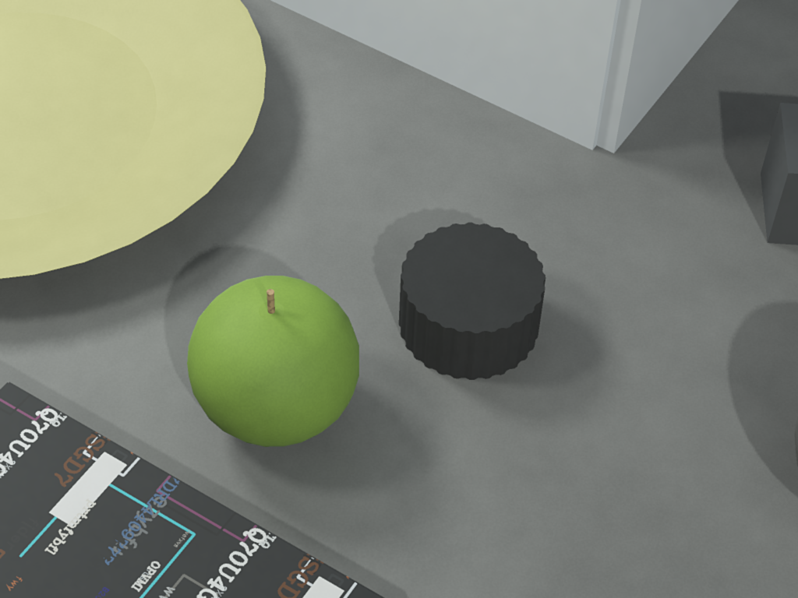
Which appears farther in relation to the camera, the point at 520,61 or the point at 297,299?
the point at 520,61

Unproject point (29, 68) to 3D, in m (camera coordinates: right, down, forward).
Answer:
(-0.158, -0.099, 0.708)

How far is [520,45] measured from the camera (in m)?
0.675

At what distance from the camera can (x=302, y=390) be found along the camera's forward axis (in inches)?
21.86

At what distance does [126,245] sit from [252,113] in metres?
0.074

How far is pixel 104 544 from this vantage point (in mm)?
533

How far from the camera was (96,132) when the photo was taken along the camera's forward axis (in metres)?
0.685

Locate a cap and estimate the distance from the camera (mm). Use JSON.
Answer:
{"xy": [471, 300], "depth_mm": 601}

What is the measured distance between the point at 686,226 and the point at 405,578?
0.198m

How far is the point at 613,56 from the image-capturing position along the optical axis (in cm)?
65.4

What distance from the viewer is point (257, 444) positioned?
57.8cm

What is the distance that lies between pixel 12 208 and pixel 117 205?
0.043 metres

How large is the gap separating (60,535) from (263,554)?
0.217ft

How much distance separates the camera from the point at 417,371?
615 mm

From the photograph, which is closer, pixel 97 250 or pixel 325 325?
pixel 325 325

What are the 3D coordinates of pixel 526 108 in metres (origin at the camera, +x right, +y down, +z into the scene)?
(0.054, -0.080, 0.698)

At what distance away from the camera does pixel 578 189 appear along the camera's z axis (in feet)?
2.220

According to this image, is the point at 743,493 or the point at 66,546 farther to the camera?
the point at 743,493
